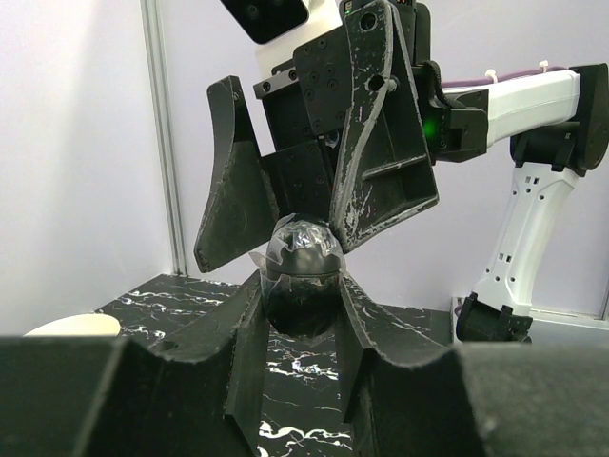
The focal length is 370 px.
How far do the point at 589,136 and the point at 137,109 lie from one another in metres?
0.883

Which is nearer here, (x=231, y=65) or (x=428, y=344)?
(x=428, y=344)

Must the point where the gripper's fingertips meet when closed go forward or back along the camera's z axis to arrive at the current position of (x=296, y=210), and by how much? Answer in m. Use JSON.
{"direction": "forward", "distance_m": 0.082}

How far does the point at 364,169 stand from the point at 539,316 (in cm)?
77.6

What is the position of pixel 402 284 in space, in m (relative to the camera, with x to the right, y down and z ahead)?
(0.228, 0.123, 0.873)

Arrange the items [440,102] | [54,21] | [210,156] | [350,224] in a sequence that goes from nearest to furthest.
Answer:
[350,224], [440,102], [54,21], [210,156]

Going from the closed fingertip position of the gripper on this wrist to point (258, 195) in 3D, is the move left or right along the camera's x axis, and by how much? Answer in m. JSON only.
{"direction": "left", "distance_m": 0.026}

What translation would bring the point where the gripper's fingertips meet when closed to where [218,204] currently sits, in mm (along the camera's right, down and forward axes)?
(-43, -33, 39)

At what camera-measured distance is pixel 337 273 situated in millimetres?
115

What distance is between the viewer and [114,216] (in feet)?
2.792

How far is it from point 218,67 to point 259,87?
724 mm

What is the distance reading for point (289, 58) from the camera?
0.744 feet

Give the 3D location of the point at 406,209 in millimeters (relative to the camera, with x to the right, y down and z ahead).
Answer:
(49, -11, 179)

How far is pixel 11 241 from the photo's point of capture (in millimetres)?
646

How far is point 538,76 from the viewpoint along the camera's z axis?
15.18 inches

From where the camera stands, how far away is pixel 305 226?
118mm

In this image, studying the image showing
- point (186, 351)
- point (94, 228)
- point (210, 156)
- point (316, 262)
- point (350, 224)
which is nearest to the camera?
point (186, 351)

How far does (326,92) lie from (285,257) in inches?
4.99

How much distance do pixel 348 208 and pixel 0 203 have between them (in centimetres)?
72.1

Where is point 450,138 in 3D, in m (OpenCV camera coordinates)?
(0.113, -0.073, 0.288)

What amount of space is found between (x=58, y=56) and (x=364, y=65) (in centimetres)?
76.1

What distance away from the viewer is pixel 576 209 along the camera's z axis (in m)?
0.719

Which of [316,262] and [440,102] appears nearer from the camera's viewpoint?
[316,262]

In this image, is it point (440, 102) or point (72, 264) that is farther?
point (72, 264)

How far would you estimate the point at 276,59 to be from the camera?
0.231 m

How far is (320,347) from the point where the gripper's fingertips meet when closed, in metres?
0.555

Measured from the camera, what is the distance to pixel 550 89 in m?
0.389
